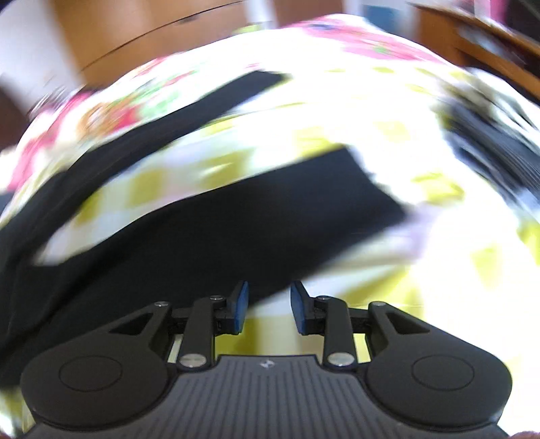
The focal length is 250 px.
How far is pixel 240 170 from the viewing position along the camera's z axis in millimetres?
284

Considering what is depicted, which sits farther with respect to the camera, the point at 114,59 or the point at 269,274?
the point at 114,59

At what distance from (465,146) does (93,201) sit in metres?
0.513

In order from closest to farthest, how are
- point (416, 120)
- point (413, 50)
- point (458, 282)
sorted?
point (458, 282) < point (416, 120) < point (413, 50)

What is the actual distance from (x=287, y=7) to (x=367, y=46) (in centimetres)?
203.9

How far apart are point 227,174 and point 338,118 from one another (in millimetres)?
163

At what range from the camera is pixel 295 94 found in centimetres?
37.1

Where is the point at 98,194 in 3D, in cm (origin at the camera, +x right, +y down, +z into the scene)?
(-25.6, -4.5, 31.9)

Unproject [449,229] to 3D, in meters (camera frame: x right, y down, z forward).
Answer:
(0.160, 0.004, 0.182)

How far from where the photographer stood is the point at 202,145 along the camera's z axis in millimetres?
332

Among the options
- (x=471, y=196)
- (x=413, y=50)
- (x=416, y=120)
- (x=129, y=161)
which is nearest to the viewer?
(x=471, y=196)

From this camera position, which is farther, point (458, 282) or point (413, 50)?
point (413, 50)

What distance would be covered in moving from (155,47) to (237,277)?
2.208 metres

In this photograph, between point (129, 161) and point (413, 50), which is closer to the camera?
point (129, 161)

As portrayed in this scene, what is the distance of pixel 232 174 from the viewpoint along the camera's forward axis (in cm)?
28.4

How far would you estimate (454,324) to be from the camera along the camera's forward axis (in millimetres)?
133

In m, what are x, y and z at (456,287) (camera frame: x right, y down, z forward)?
(0.144, 0.048, 0.150)

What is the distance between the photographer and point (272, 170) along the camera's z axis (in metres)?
0.253

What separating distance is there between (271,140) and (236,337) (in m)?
0.232

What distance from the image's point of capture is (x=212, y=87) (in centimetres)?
49.3

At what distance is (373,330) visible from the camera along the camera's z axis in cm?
7.7

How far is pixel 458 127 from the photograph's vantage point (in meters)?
0.255

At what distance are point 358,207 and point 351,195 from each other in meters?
0.015
